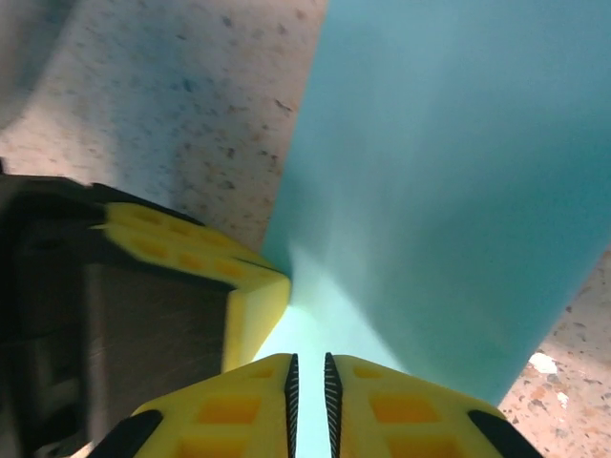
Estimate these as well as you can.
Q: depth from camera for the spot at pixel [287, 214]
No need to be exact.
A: 13cm.
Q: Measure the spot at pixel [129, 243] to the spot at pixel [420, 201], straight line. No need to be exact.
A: 8cm.
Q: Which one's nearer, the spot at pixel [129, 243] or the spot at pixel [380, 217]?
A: The spot at pixel [129, 243].
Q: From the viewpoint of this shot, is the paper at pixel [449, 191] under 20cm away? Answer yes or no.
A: Yes.
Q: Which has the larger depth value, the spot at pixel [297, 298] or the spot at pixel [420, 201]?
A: The spot at pixel [297, 298].
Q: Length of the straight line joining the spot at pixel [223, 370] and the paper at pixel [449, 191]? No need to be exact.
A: 8cm.
